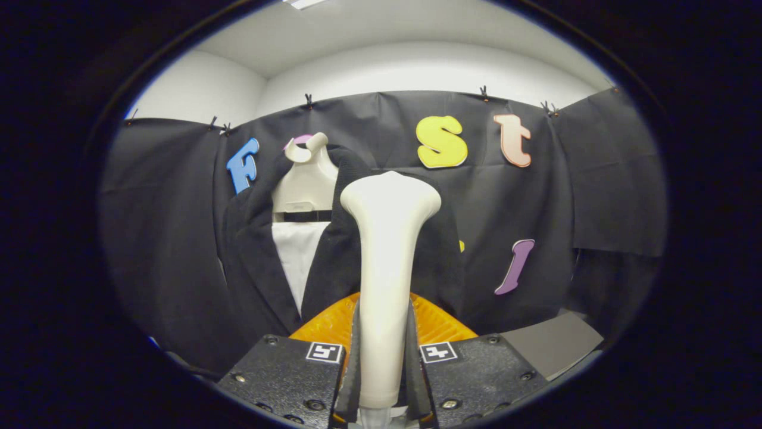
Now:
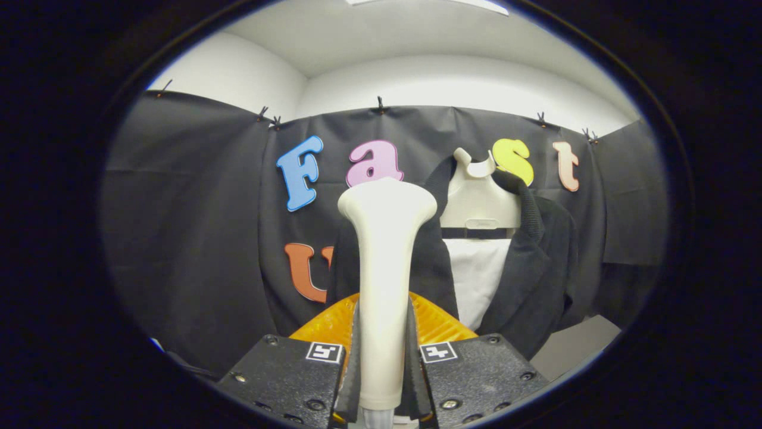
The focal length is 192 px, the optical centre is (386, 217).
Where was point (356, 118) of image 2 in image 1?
[288, 117]
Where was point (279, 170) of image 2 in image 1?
[228, 172]
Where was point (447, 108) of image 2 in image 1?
[372, 94]
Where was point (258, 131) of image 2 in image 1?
[210, 140]
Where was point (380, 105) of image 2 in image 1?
[308, 101]
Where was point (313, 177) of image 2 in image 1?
[252, 176]
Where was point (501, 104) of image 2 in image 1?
[436, 83]
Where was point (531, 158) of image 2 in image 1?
[465, 134]
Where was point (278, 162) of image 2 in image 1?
[228, 165]
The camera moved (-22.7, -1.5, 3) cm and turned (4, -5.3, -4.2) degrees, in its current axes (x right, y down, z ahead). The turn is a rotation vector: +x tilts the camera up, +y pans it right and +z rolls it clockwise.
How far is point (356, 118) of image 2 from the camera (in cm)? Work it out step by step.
Same point in image 1: (288, 117)
Lens distortion: too large to triangulate
Depth by eye ~ 75.6 cm
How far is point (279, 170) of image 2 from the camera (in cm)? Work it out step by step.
Same point in image 1: (228, 172)
Lens distortion: too large to triangulate
Depth by eye ~ 76.4 cm
